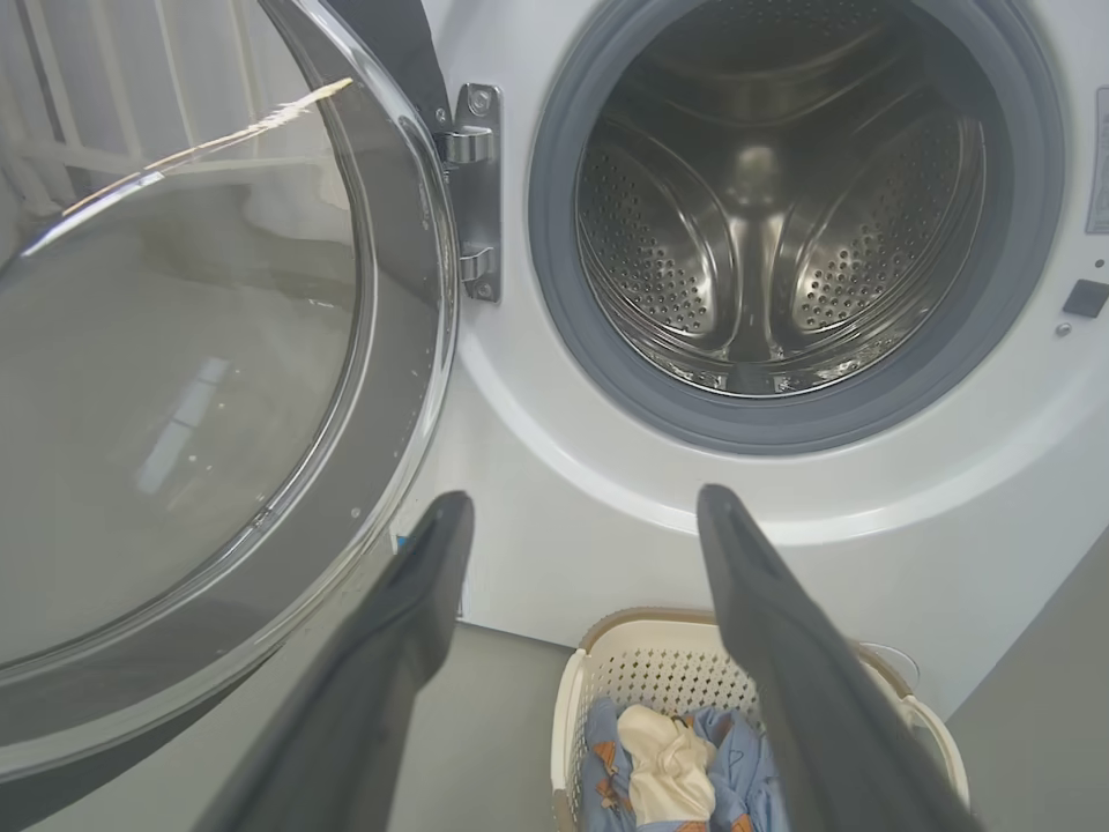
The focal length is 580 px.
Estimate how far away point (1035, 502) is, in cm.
41.1
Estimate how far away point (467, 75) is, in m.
0.336
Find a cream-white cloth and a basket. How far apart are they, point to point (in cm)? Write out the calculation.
Cream-white cloth: pixel (670, 752), depth ≈ 44.8 cm
Basket: pixel (654, 662), depth ≈ 53.4 cm
Difference in the image plane ≈ 3.3 cm
Depth difference = 53.4 - 44.8 = 8.6 cm
Straight-line distance = √(difference in the image plane² + depth difference²) = √(3.3² + 8.6²) = 9.2 cm
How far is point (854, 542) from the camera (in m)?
0.458
